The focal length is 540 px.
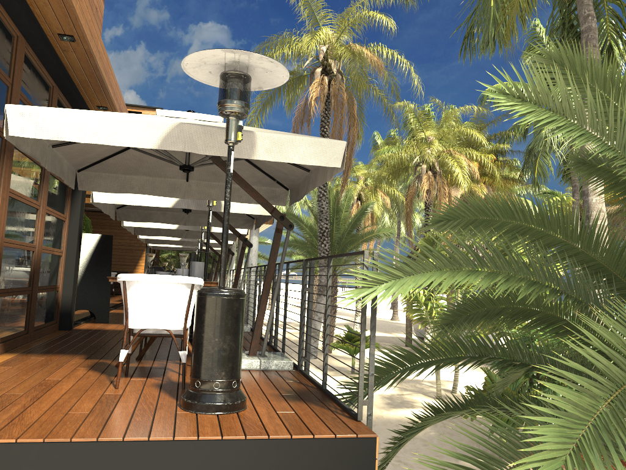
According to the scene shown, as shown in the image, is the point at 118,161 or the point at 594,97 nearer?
the point at 594,97

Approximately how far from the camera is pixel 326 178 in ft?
15.4

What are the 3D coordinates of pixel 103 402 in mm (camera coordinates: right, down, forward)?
(-1271, 1078, 3281)

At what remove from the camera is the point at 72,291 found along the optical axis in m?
7.14

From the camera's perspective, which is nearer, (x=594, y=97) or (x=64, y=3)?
(x=594, y=97)

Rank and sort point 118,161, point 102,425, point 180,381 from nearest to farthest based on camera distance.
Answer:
point 102,425 < point 180,381 < point 118,161

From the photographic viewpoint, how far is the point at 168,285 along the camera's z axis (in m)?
3.78

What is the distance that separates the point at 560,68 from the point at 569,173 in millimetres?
26738

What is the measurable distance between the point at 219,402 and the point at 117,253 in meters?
18.1

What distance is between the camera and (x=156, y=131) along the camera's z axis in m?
3.84

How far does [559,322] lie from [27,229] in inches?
198

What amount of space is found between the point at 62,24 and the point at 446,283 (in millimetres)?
4110

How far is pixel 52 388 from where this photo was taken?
11.9ft

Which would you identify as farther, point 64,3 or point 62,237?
point 62,237

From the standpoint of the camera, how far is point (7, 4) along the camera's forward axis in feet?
14.0

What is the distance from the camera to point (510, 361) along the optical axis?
3.36 metres

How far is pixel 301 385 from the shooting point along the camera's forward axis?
416 centimetres

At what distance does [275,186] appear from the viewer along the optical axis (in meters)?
6.38

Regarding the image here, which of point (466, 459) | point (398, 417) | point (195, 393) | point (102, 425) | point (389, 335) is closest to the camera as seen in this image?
point (466, 459)

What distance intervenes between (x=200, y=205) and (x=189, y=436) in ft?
15.6

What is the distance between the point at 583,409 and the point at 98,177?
548 cm

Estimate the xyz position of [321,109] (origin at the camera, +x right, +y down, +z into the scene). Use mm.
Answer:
(273, -3786, 17899)

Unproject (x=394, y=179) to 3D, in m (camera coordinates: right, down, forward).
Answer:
(3.47, -1.93, 23.23)
